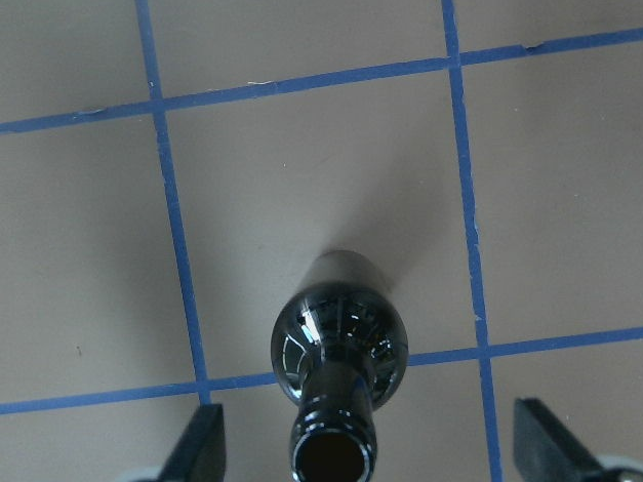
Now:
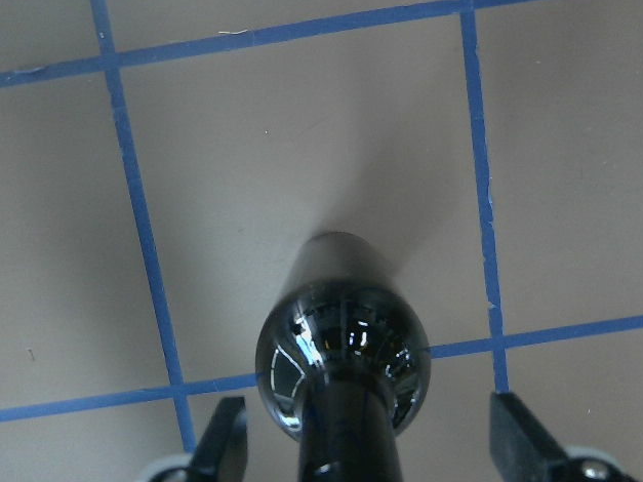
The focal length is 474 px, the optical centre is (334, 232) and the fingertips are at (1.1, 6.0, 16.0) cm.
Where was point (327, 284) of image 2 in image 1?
[328, 286]
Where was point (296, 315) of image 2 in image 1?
[303, 309]
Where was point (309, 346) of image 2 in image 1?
[311, 330]
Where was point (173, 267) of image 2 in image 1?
[203, 278]
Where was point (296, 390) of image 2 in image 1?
[300, 366]
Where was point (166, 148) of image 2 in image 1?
[201, 177]
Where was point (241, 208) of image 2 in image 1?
[262, 229]
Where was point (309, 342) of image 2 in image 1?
[311, 328]
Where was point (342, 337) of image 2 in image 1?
[336, 325]
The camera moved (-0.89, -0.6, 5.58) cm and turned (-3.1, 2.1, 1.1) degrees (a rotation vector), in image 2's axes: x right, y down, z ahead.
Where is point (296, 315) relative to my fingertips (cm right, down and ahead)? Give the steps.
Same point in image 1: (303, 309)
Lens distortion: small
With the camera's turn undone = (303, 309) rotated by (3.1, -2.1, -1.1) degrees = (287, 284)
Parallax in y = 284 - 315 = -31 px
Pixels from centre = 284 - 232 = 52 px
Depth = (focal length × move down - pixels from centre × move ahead) / parallax = (474 × (-0.6) - 52 × 5.58) / (-31) = (-284.4 - 290.16) / (-31) = -574.56 / (-31) = 18.5 cm
Right of the camera = (x - centre x) × depth / focal length = (296 - 334) × 18.5 / 474 = -1.5 cm
Down from the camera = (y - centre y) × depth / focal length = (315 - 232) × 18.5 / 474 = 3.2 cm
Offset = (right, down, depth) - fingertips = (-1.5, 3.2, 18.5) - (1.1, 6.0, 16.0) = (-2.6, -2.8, 2.5) cm
If I closed now, would that point be between the fingertips? no
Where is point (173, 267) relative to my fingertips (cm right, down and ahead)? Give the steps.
Same point in image 1: (203, 278)
Lens distortion: small
With the camera's turn undone = (203, 278) rotated by (3.1, -2.1, -1.1) degrees = (185, 255)
Parallax in x = 185 - 173 = 12 px
Pixels from centre = 185 - 334 = -149 px
Depth = (focal length × move right - pixels from centre × move ahead) / parallax = (474 × (-0.89) - (-149) × 5.58) / 12 = (-421.86 - (-831.42)) / 12 = 409.56 / 12 = 34.1 cm
Right of the camera = (x - centre x) × depth / focal length = (173 - 334) × 34.1 / 474 = -11.6 cm
Down from the camera = (y - centre y) × depth / focal length = (267 - 232) × 34.1 / 474 = 2.5 cm
Offset = (right, down, depth) - fingertips = (-11.6, 2.5, 34.1) - (1.1, 6.0, 16.0) = (-12.7, -3.5, 18.1) cm
If I closed now, would that point be between the fingertips? no
